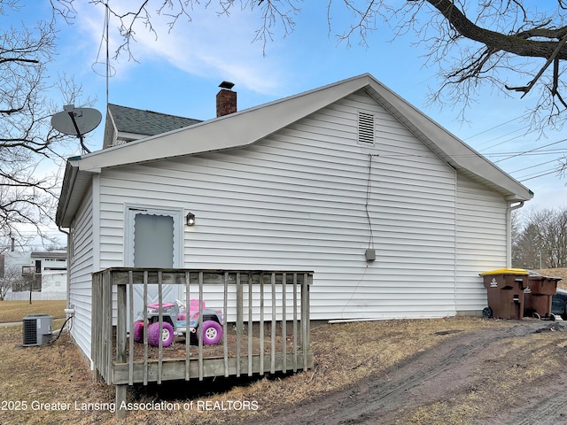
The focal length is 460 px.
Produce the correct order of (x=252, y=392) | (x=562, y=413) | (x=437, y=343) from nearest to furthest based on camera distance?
(x=562, y=413), (x=252, y=392), (x=437, y=343)

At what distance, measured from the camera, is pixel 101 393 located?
5352 millimetres

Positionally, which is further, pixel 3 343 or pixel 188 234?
pixel 3 343

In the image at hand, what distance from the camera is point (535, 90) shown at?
8789 mm

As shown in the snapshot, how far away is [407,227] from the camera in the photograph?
949cm

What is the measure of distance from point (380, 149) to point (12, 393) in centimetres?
741

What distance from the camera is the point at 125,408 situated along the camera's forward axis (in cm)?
459

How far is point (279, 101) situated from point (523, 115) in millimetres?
5055

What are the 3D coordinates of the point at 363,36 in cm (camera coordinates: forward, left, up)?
(691, -121, 266)

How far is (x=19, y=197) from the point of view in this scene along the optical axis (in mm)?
17562

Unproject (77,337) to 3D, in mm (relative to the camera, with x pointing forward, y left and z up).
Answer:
(8609, 3878, -2360)

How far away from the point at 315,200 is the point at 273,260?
1423mm

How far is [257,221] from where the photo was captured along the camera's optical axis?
8000 millimetres

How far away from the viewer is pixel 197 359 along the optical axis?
16.2ft

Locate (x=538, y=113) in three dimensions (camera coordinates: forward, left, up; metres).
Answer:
(9.10, -5.07, 1.97)

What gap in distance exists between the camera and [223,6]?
5.74m

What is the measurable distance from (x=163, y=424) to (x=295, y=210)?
4752 mm

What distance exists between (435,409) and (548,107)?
718 cm

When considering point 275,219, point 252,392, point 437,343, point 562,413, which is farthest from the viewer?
point 275,219

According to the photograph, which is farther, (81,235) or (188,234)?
(81,235)

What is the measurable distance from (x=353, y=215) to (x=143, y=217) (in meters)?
3.97

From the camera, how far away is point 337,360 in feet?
19.5

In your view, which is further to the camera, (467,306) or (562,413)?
(467,306)
